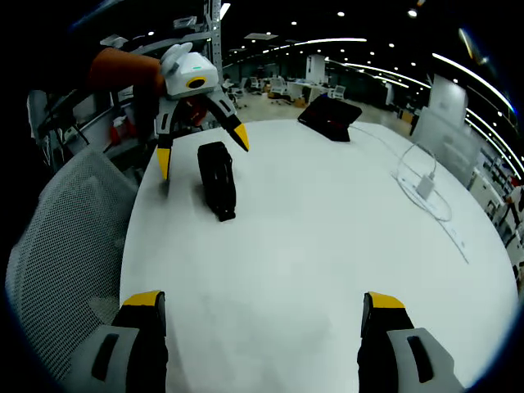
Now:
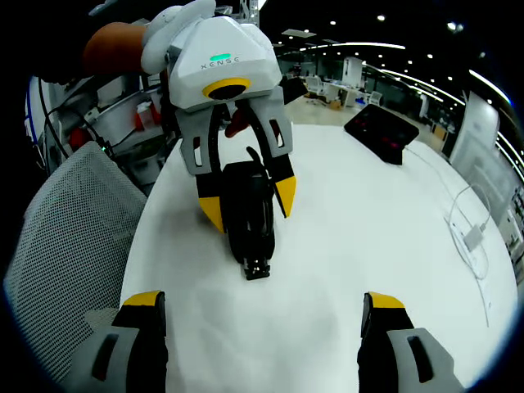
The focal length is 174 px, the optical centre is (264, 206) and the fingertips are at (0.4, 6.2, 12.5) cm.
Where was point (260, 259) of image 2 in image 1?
[229, 208]
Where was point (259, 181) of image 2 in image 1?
[222, 150]
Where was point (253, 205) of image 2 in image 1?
[219, 165]
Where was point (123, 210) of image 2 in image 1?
[117, 208]
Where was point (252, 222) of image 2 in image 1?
[218, 174]
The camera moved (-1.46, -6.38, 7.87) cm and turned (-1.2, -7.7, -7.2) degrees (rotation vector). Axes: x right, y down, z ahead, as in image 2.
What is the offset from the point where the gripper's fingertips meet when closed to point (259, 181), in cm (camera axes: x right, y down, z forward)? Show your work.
In image 1: (222, 150)
Lens distortion: too large to triangulate
Depth by eye ~ 14.3 cm
Right of the camera = (x - centre x) * depth / focal length = (259 - 264) * 14.3 / 174 = -0.4 cm
Down from the camera = (y - centre y) * depth / focal length = (181 - 206) * 14.3 / 174 = -2.1 cm
Offset = (right, down, depth) - fingertips = (-0.4, -2.1, 14.3) - (0.4, 6.2, 12.5) = (-0.8, -8.3, 1.8) cm
Between the fingers? no
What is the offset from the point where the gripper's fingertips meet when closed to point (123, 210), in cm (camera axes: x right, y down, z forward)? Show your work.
In image 1: (117, 208)
Lens distortion: too large to triangulate
Depth by eye ~ 22.1 cm
Right of the camera ~ -23.7 cm
Down from the camera ~ 0.7 cm
Offset = (right, down, depth) - fingertips = (-23.7, 0.7, 22.1) - (0.4, 6.2, 12.5) = (-24.1, -5.5, 9.6) cm
Between the fingers? no
